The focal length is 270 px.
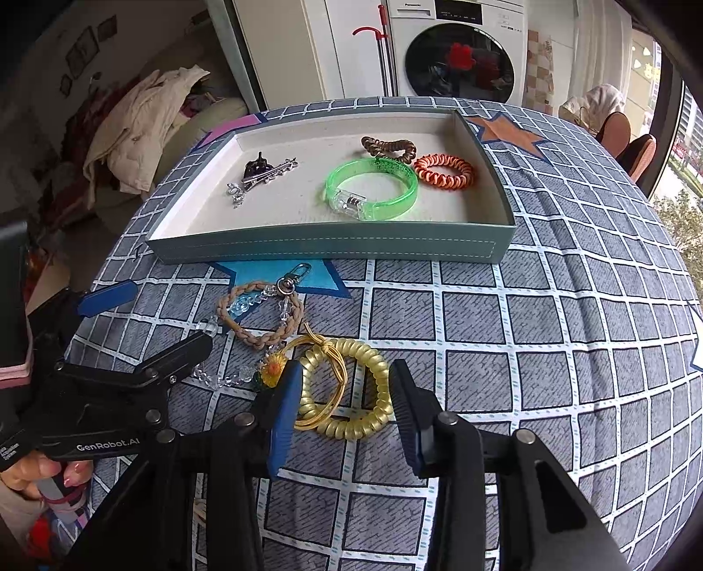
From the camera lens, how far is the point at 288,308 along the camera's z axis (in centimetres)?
16.8

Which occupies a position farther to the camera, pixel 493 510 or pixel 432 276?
pixel 432 276

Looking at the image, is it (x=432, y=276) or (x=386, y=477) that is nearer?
(x=386, y=477)

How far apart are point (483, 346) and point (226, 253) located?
0.192 metres

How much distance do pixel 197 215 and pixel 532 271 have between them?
317 millimetres

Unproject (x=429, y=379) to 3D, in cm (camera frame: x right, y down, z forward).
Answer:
(4.6, 4.3, 13.5)

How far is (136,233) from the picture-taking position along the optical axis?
283mm

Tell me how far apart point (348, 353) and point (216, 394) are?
0.088m

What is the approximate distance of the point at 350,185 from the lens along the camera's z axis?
0.228m

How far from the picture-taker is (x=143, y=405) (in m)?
0.094

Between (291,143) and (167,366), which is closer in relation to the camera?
(167,366)

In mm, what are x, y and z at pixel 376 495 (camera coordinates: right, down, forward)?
(16, 97, 108)

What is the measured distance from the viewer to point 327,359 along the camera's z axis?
0.487 feet

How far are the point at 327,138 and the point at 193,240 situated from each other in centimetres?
21.3

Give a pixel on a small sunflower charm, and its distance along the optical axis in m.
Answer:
(273, 369), 0.142 m

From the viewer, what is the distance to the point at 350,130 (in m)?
0.288

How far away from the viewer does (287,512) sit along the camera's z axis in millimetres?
107

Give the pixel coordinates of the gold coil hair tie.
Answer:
(347, 391)

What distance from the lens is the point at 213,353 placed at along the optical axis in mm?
165
